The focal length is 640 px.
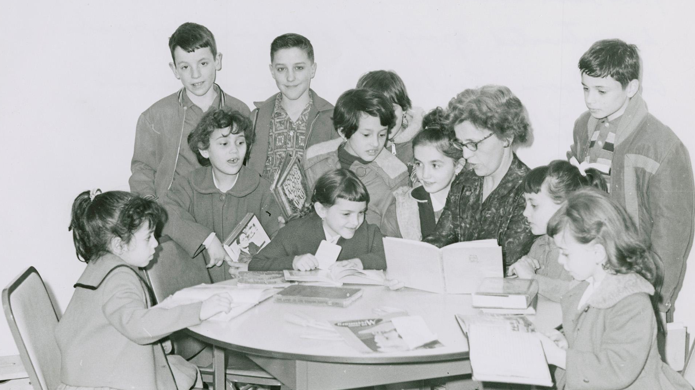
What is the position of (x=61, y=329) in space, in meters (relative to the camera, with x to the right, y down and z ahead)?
(-1.07, 0.50, 2.40)

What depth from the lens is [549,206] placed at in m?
2.78

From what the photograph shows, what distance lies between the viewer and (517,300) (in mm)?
2376

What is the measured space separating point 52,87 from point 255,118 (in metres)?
1.19

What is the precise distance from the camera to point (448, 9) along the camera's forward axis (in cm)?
392

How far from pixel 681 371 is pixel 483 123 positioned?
7.12 feet

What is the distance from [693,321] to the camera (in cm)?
396

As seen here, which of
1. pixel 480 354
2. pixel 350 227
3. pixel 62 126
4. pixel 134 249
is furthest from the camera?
pixel 62 126

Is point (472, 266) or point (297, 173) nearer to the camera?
point (472, 266)

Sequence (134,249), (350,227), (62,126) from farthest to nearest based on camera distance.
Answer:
(62,126) → (350,227) → (134,249)

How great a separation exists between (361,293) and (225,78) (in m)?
1.95

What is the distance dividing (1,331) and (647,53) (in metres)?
4.21

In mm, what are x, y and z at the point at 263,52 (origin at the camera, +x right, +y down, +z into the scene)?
(-522, -885, 3987)

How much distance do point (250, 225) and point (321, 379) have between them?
1493 millimetres

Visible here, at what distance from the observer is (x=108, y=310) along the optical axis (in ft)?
7.63

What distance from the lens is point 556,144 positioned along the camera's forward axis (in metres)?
3.99

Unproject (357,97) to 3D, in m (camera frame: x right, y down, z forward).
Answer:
(0.06, -0.53, 3.49)

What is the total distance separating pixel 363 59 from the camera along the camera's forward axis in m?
4.00

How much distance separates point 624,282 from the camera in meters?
2.03

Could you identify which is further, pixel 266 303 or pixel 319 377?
pixel 266 303

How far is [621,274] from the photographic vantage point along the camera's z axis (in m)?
2.06

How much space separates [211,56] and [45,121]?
1.04 metres

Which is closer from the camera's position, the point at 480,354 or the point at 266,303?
the point at 480,354
